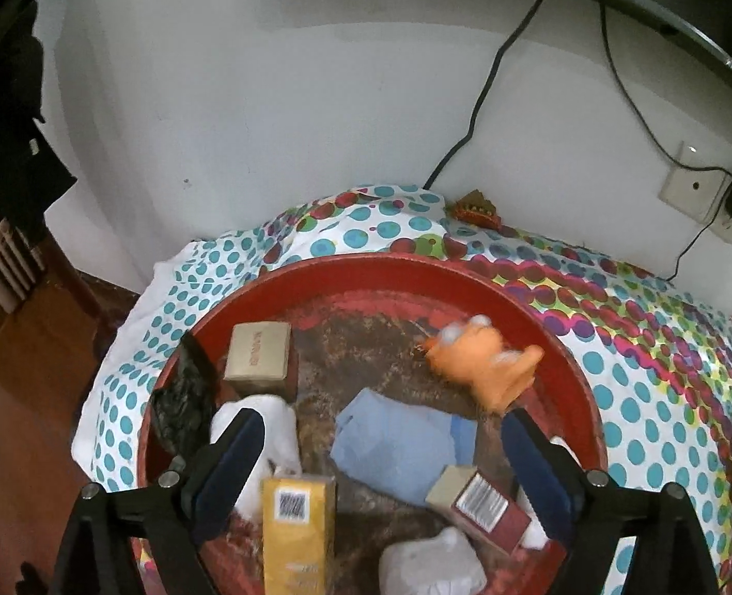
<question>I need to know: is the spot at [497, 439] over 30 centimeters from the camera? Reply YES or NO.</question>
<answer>NO</answer>
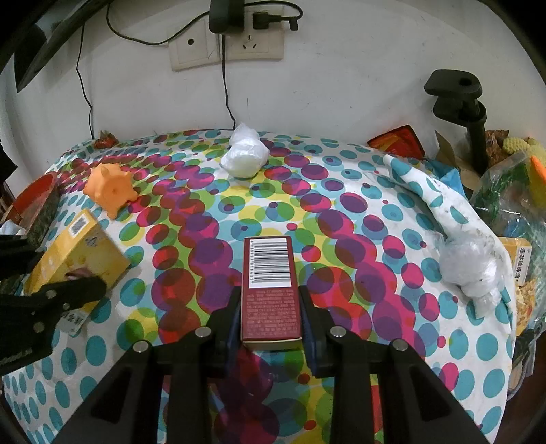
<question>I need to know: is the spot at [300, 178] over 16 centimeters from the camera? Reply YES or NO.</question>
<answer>YES</answer>
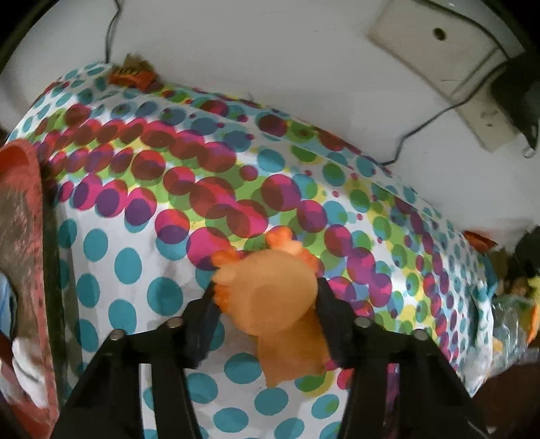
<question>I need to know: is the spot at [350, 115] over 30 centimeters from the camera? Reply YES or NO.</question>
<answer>NO</answer>
